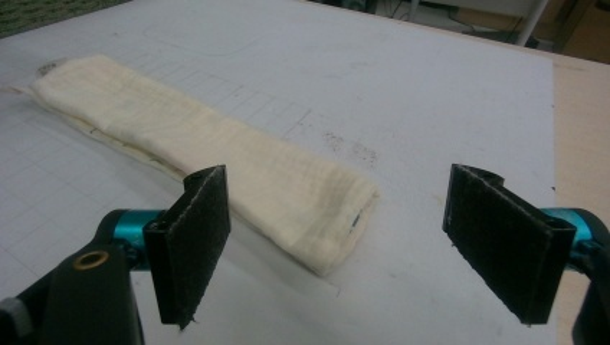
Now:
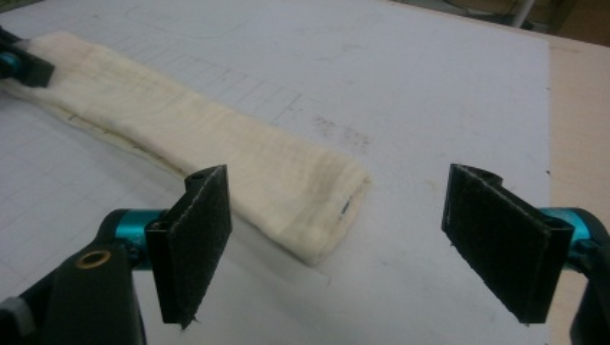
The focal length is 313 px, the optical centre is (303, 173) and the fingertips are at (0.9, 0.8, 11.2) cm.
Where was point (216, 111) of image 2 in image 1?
[230, 126]
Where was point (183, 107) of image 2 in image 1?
[199, 121]
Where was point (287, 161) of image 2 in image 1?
[298, 175]
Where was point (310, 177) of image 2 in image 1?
[321, 191]
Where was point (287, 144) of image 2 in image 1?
[298, 158]
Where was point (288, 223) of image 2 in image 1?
[301, 236]
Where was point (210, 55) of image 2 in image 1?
[224, 72]
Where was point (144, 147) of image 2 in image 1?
[162, 160]
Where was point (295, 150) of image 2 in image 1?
[306, 164]
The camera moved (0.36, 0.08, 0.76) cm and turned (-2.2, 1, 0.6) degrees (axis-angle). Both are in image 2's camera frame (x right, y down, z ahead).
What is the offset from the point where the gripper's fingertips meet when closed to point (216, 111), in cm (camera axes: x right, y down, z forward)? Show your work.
Match in image 1: (230, 126)
Lens distortion: small
Corrected for the turn = (230, 126) rotated by (2.2, -1, -0.6) degrees = (223, 114)
Disparity in x = 223 - 216 = 7 px, too small to triangulate
Depth by eye ≈ 22.5 cm
Right of the camera = (x - centre x) * depth / focal length = (216 - 303) * 22.5 / 313 = -6.3 cm
Down from the camera = (y - centre y) * depth / focal length = (111 - 173) * 22.5 / 313 = -4.5 cm
From the fingertips = (right, down, depth) - fingertips = (-6.3, -4.5, 22.5) - (0.9, 0.8, 11.2) = (-7.2, -5.3, 11.3) cm
Between the fingers? no
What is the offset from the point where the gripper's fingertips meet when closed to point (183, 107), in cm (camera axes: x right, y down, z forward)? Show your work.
Match in image 1: (199, 121)
Lens distortion: small
Corrected for the turn = (199, 121) rotated by (2.2, -1, -0.6) degrees = (192, 109)
Disparity in x = 192 - 183 = 9 px, too small to triangulate
Depth by eye ≈ 22.7 cm
Right of the camera = (x - centre x) * depth / focal length = (183 - 303) * 22.7 / 313 = -8.7 cm
Down from the camera = (y - centre y) * depth / focal length = (107 - 173) * 22.7 / 313 = -4.8 cm
From the fingertips = (right, down, depth) - fingertips = (-8.7, -4.8, 22.7) - (0.9, 0.8, 11.2) = (-9.6, -5.6, 11.5) cm
Between the fingers? no
